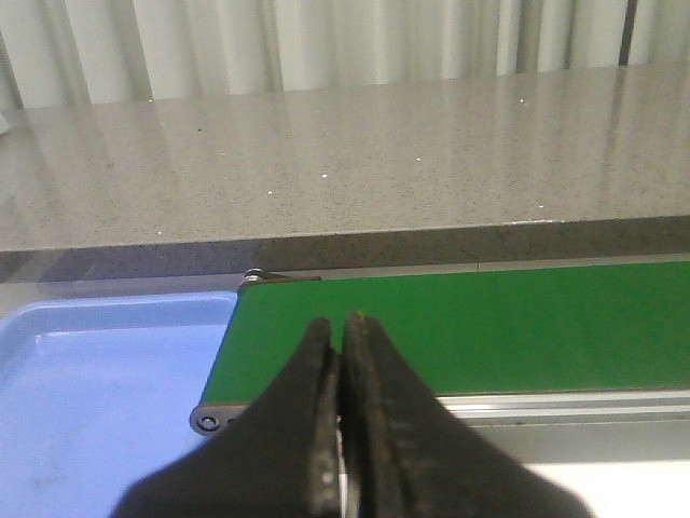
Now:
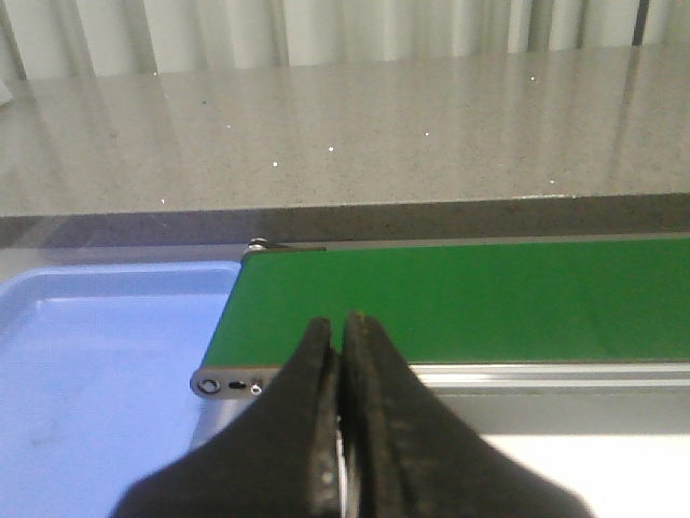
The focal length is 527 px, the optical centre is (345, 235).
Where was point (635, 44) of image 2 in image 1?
[621, 64]
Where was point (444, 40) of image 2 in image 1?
[434, 63]
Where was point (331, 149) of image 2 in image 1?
[325, 176]
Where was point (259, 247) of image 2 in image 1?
[255, 278]
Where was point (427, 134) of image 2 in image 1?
[419, 159]
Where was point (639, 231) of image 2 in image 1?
[629, 254]
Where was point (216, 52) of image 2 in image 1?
[210, 78]
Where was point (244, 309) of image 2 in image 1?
[242, 342]
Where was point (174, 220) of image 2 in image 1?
[171, 252]
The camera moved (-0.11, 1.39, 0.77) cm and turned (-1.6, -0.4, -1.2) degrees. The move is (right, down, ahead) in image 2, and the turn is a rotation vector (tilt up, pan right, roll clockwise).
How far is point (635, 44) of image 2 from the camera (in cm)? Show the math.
Same point in image 1: (621, 64)
Lens distortion: small
Without the rotation = (621, 64) rotated by (1.6, 0.4, 1.2) degrees = (632, 53)
Parallax in y = 53 - 44 = 9 px, too small to triangulate
Depth by eye ≈ 104.2 cm
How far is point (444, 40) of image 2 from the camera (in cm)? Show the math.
Same point in image 1: (434, 63)
Lens distortion: small
Without the rotation = (434, 63) rotated by (1.6, 0.4, 1.2) degrees = (442, 48)
Parallax in y = 48 - 40 = 8 px, too small to triangulate
Depth by eye ≈ 105.9 cm
